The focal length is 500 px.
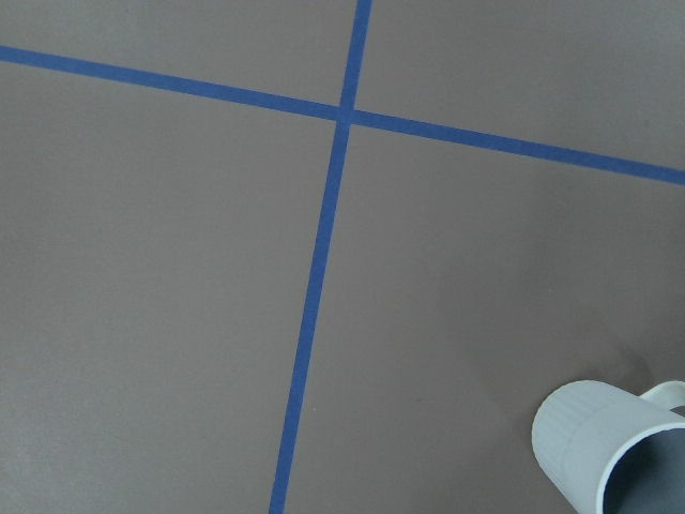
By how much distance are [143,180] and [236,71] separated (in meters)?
0.10

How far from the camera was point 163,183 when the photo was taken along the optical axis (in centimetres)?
33.3

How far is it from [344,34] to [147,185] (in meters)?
0.17

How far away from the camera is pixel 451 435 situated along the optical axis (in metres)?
0.34

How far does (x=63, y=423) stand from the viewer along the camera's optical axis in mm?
335

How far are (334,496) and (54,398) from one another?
0.20m

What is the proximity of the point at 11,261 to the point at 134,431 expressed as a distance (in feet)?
0.46

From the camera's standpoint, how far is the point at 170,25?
331 mm

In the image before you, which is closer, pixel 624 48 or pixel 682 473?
pixel 682 473

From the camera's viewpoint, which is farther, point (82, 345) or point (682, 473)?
point (82, 345)

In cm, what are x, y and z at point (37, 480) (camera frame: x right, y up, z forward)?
(-20.7, -14.9, 33.5)

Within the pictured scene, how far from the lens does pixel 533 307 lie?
33.9 cm

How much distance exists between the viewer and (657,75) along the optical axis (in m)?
0.34

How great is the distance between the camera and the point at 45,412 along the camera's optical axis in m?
0.34

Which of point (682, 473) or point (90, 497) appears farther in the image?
point (90, 497)

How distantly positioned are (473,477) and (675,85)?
11.89 inches

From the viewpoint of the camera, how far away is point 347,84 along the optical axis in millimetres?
334

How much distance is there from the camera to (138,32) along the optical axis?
0.33 metres

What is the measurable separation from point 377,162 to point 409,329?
4.53 inches

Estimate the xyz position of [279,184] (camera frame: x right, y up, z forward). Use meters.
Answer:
(-0.042, 0.051, 0.335)

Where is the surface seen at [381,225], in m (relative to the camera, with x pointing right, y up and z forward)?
(0.026, 0.023, 0.337)
